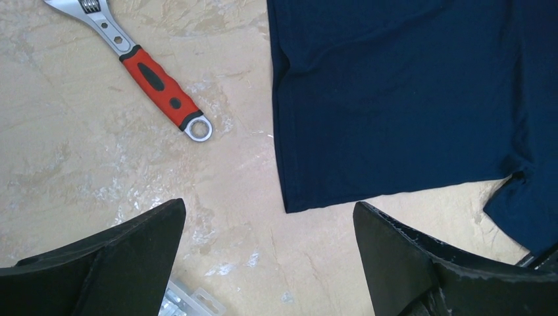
Prompt: Does the orange-red handle fall inside the left half of the frame?
Response: yes

Prompt: If the camera rolled a full turn around its lens axis, which side of the image would the orange-red handle be on, right or left?
Response: left

